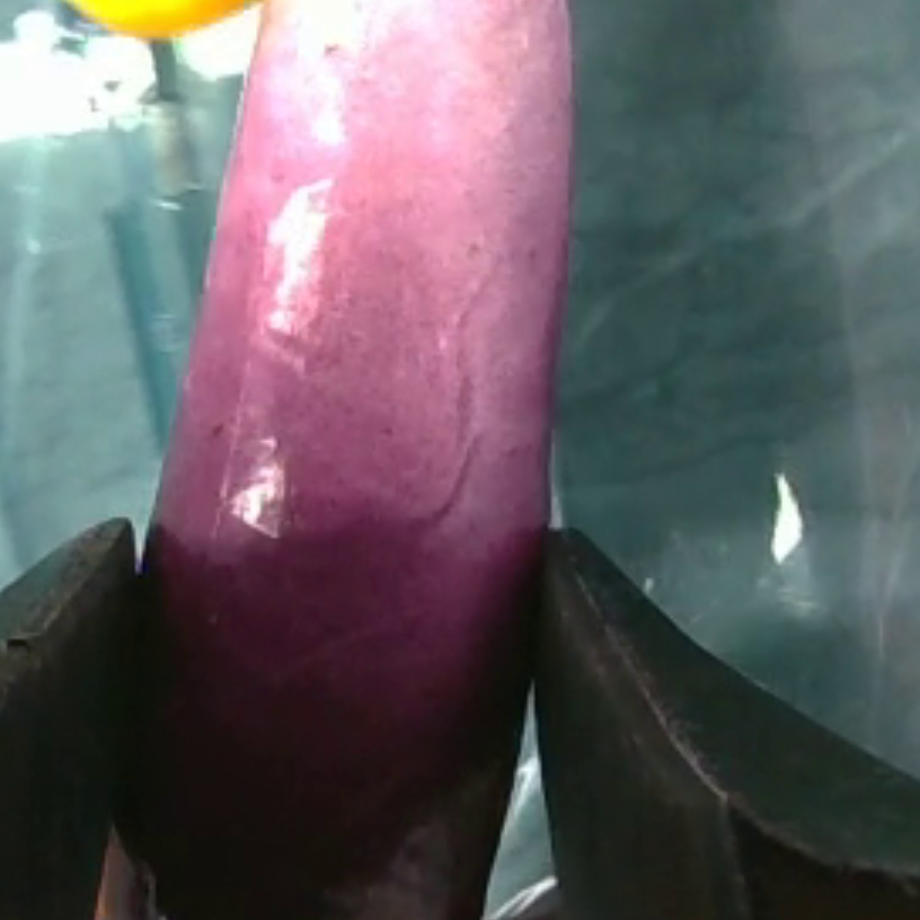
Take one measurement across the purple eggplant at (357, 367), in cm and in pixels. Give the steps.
Actual size ≈ 3.5 cm
Opposite edges: (195, 346), (554, 393)
Size in the image = sqrt((554 - 195)^2 + (393 - 346)^2) = 362 px
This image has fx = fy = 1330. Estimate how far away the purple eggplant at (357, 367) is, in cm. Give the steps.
Distance = focal length * actual size / size in the image = 1330 * 3.5 / 362 = 12.9 cm
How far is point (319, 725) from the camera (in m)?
0.12
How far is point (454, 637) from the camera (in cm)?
12.7
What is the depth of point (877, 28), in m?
0.17
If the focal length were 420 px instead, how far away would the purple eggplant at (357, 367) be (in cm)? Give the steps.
Distance = focal length * actual size / size in the image = 420 * 3.5 / 362 = 4.1 cm
